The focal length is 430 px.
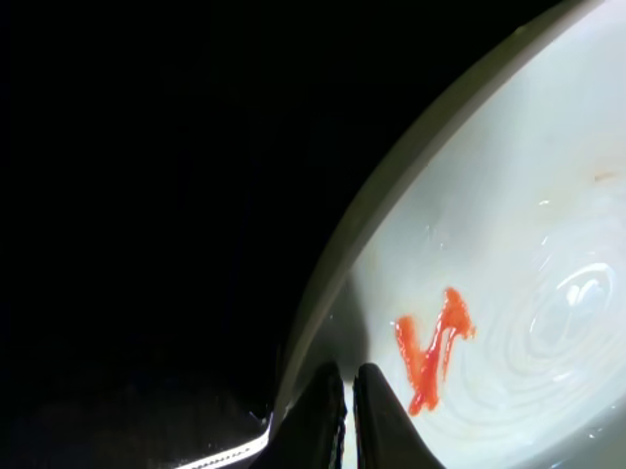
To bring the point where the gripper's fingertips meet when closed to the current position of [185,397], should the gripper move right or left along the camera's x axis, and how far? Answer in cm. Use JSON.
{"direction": "left", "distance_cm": 3.1}

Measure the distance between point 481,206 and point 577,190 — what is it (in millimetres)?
30

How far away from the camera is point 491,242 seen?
9.2cm

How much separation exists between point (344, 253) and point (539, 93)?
0.156 feet

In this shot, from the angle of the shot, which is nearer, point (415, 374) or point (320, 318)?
point (320, 318)

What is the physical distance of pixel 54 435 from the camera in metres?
0.076

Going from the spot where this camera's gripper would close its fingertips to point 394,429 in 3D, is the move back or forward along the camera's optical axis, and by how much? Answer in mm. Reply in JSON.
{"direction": "back", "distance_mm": 32}

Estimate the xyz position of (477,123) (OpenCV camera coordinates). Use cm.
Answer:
(3.0, -2.0, 7.5)

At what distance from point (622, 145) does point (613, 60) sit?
0.024 meters

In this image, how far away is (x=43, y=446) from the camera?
0.077 meters

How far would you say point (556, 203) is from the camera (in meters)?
0.095

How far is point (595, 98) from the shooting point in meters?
0.083

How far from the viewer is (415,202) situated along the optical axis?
0.257ft

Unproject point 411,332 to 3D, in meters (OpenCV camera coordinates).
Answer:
(0.023, 0.023, 0.096)

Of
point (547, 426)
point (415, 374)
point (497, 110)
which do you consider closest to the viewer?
point (497, 110)

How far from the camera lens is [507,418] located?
13.6 cm

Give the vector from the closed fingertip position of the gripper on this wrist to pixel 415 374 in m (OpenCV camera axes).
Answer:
(0.019, 0.001, 0.009)

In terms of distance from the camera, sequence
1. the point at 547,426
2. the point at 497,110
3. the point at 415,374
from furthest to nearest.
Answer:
1. the point at 547,426
2. the point at 415,374
3. the point at 497,110

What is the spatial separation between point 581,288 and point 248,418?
98 millimetres

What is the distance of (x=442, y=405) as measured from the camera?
0.382 feet

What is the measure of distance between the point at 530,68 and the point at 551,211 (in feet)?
0.125

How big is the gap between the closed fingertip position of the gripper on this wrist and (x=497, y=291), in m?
0.045

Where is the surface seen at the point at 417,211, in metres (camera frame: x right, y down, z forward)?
(0.020, -0.004, 0.080)

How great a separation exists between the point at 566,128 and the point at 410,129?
0.038 meters

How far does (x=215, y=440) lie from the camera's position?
0.297ft

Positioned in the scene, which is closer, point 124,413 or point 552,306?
point 124,413
